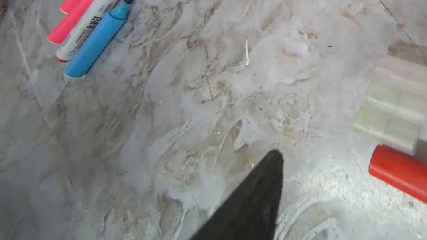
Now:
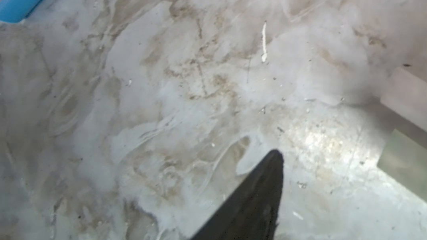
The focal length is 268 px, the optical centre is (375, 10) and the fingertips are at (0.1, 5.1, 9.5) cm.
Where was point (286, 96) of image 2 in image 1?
[262, 85]
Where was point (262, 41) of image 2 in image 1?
[245, 51]
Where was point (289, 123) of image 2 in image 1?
[265, 103]
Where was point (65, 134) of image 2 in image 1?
[113, 155]
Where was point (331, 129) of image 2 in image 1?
[291, 100]
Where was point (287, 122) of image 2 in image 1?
[264, 102]
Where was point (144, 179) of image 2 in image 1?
[172, 173]
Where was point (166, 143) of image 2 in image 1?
[186, 140]
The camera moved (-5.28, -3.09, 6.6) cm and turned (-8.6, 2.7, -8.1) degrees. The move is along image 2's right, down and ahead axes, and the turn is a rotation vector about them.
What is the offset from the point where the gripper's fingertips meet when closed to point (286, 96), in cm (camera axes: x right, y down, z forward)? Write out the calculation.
In image 1: (262, 85)
Lens distortion: small
Without the rotation = (262, 85) rotated by (8.6, -2.7, 8.1) degrees = (243, 27)
Parallax in y = 27 - 96 = -69 px
Pixels from centre = 27 - 10 = 17 px
Depth = (focal length × move down - pixels from centre × move ahead) / parallax = (268 × (-3.09) - 17 × 6.6) / (-69) = (-828.12 - 112.2) / (-69) = -940.32 / (-69) = 13.6 cm
Right of the camera ≈ -4.5 cm
Down from the camera ≈ 4.0 cm
From the fingertips = (right, down, depth) - fingertips = (-4.5, 4.0, 13.6) - (0.1, 5.1, 9.5) = (-4.6, -1.1, 4.1) cm
Between the fingers? no
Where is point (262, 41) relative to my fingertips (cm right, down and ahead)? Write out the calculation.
In image 1: (245, 51)
Lens distortion: small
Without the rotation = (245, 51) rotated by (8.6, -2.7, 8.1) degrees = (228, -9)
Parallax in y = -9 - 41 = -50 px
Pixels from centre = -9 - 10 = -19 px
Depth = (focal length × move down - pixels from centre × move ahead) / parallax = (268 × (-3.09) - (-19) × 6.6) / (-50) = (-828.12 - (-125.4)) / (-50) = -702.72 / (-50) = 14.1 cm
Right of the camera = (x - centre x) × depth / focal length = (262 - 375) × 14.1 / 268 = -5.9 cm
Down from the camera = (y - centre y) × depth / focal length = (41 - 10) × 14.1 / 268 = 1.6 cm
From the fingertips = (right, down, depth) - fingertips = (-5.9, 1.6, 14.1) - (0.1, 5.1, 9.5) = (-6.0, -3.5, 4.6) cm
Between the fingers? no
